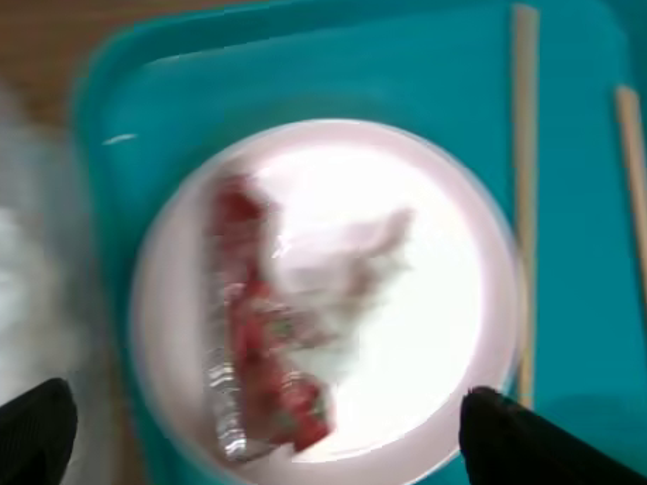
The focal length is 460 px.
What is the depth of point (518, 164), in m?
0.245
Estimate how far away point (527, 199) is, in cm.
24.7
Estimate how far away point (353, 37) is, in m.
0.231
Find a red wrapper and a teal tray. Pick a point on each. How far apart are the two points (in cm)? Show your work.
Red wrapper: at (267, 330), depth: about 21.9 cm
Teal tray: at (389, 57), depth: about 23.4 cm
Difference in the image plane: about 15.1 cm
Depth difference = 23.4 - 21.9 = 1.5 cm
Distance = sqrt(difference in the image plane^2 + depth difference^2) = sqrt(15.1^2 + 1.5^2) = 15.2 cm
